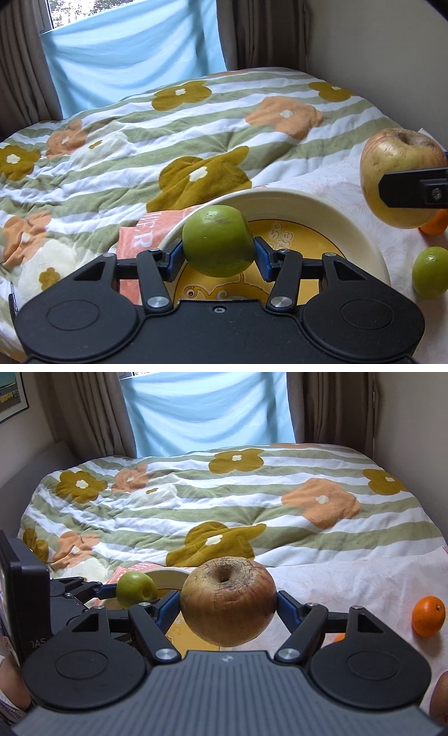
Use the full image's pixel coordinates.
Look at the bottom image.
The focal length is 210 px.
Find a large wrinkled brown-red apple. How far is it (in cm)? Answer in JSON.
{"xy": [228, 608], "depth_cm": 11.2}
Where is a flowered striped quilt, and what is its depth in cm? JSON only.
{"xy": [224, 503], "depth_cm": 74.0}
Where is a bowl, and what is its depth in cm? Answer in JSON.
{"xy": [168, 574], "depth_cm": 27.6}
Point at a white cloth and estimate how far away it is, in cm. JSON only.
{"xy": [363, 579], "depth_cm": 25.5}
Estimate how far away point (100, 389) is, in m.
0.869
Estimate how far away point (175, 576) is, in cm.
27.5
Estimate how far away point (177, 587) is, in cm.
28.0
